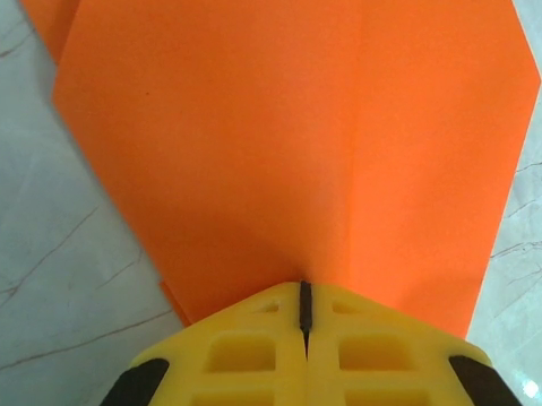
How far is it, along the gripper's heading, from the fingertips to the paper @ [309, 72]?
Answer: 1.5 cm ahead.
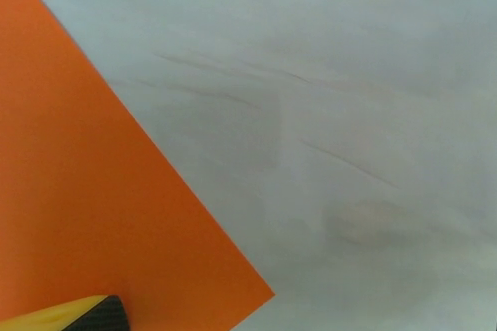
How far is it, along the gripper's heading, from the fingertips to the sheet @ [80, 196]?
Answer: 0.9 cm ahead.
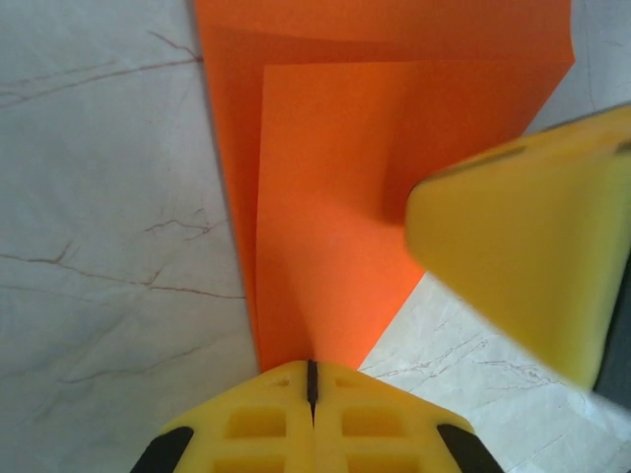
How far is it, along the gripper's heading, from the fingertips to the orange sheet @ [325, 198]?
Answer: 0.9 cm ahead.
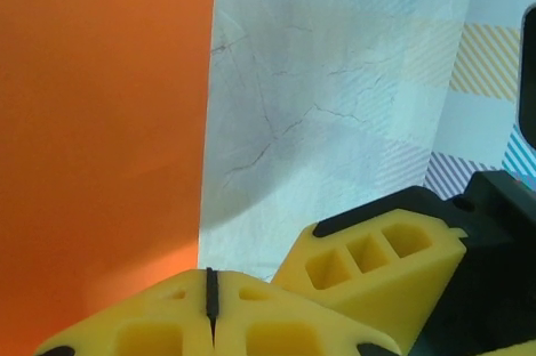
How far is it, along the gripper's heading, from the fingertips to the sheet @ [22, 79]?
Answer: 1.0 cm ahead.
